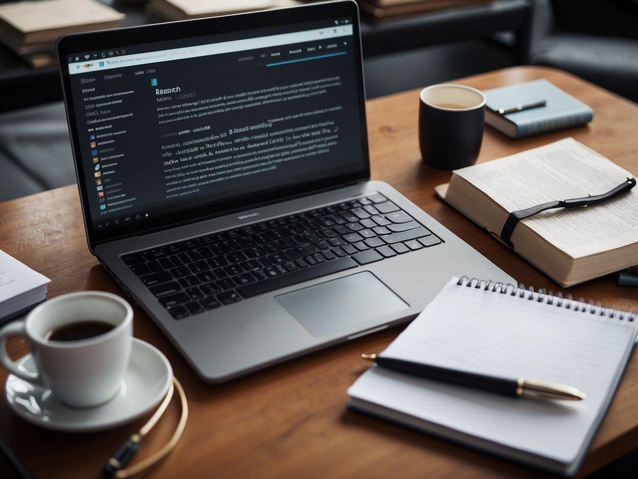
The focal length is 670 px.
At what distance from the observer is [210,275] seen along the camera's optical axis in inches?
32.7

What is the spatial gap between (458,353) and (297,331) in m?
0.18

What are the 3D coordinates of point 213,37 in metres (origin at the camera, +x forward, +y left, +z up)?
(0.91, 0.14, 0.27)

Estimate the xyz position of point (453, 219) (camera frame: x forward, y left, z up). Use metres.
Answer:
(1.01, -0.20, 0.03)

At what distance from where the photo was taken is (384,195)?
103 cm

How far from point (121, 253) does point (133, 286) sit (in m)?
0.08

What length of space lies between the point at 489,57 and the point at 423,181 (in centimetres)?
210

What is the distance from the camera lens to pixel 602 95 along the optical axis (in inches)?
56.2

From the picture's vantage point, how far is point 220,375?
693mm

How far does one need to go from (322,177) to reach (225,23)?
10.3 inches

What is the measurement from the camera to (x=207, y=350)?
72 centimetres

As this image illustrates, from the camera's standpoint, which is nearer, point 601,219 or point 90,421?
point 90,421

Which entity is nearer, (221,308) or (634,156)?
(221,308)

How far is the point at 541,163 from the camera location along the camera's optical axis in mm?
1049

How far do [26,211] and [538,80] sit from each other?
1026 millimetres

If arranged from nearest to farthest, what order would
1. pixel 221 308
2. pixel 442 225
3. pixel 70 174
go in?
pixel 221 308, pixel 442 225, pixel 70 174

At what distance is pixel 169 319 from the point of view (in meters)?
0.76

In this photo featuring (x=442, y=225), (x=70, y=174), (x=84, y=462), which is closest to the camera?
(x=84, y=462)

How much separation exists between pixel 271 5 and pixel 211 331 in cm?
146

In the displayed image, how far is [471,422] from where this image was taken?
2.07 feet

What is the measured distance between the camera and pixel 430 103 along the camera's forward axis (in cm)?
117

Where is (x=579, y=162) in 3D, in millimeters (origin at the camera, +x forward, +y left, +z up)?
(1052, -412, 122)

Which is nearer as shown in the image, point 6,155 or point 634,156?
point 634,156
